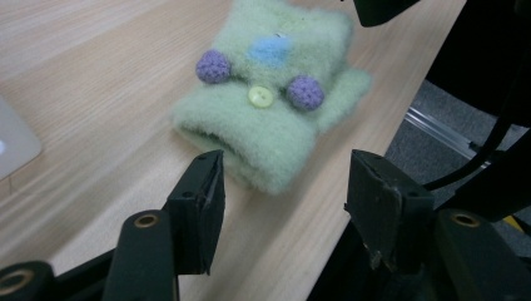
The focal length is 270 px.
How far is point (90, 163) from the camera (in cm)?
13.3
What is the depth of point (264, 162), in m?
0.119
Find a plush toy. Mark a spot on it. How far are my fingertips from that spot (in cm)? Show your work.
Where the fingertips would meet: at (288, 168), depth ≈ 11.4 cm
Plush toy: at (282, 88), depth ≈ 12.7 cm
Forward = object depth - fingertip depth = 12.7 - 11.4 = 1.3 cm
Right of the fingertips ≈ -0.2 cm
Down from the fingertips ≈ -3.6 cm
Straight-line distance = sqrt(forward^2 + right^2 + down^2) = sqrt(1.3^2 + (-0.2)^2 + (-3.6)^2) = 3.8 cm
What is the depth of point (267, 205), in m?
0.141
